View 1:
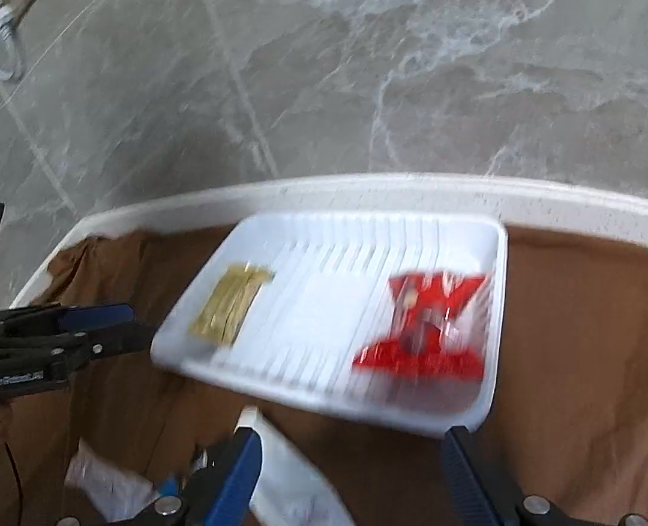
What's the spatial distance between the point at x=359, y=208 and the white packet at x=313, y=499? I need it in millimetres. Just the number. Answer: 259
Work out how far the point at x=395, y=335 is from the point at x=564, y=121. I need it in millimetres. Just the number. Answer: 214
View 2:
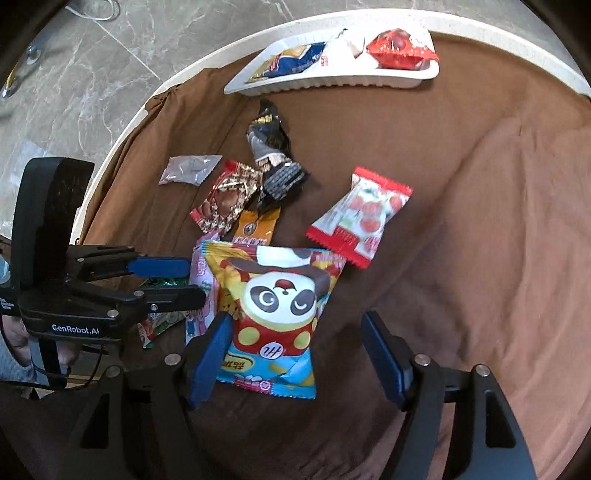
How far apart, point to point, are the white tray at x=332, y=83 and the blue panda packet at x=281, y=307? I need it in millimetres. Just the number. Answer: 236
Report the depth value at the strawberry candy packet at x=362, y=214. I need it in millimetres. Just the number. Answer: 132
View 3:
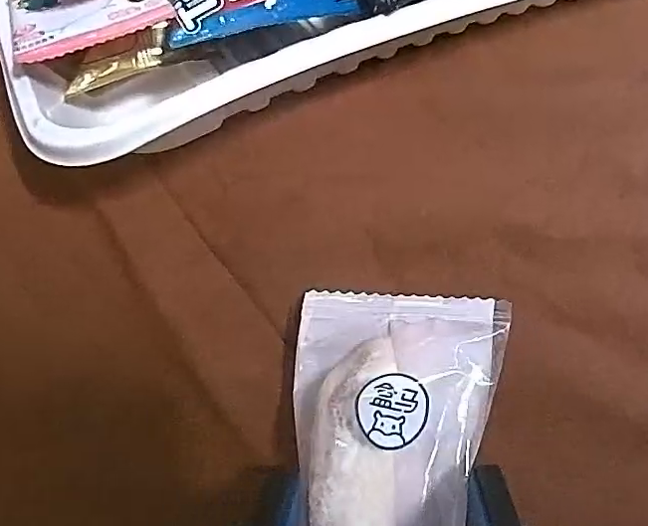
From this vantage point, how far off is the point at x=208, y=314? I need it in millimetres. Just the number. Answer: 150
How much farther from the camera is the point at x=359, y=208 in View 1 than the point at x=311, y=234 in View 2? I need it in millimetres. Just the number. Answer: 208
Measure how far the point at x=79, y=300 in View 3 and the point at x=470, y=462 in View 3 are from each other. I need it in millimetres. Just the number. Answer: 105
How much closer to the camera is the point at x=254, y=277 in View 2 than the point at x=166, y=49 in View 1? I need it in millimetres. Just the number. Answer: 184
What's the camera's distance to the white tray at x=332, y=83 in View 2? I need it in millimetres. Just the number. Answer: 195
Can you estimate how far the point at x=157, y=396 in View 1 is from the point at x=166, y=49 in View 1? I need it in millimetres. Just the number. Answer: 338
